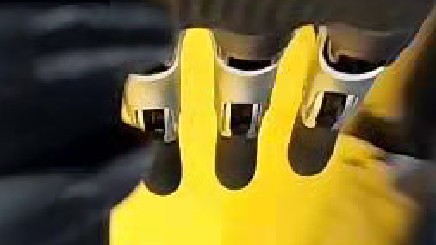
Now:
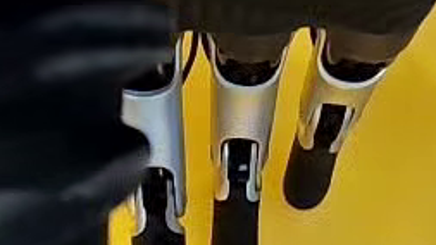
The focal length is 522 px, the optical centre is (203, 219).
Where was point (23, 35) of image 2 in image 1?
on the gripper
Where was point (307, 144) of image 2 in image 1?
on the gripper
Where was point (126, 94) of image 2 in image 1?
on the gripper
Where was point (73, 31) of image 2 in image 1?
on the gripper
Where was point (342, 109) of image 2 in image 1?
on the gripper
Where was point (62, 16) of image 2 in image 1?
on the gripper
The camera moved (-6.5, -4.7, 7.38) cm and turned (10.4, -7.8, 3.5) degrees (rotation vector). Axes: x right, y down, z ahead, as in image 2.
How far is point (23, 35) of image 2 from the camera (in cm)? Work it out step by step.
Same point in image 1: it moves with the camera, so can't triangulate
Depth ~ 4.5 cm
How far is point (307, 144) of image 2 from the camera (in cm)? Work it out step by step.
Same point in image 1: it moves with the camera, so can't triangulate
Depth ~ 15.1 cm
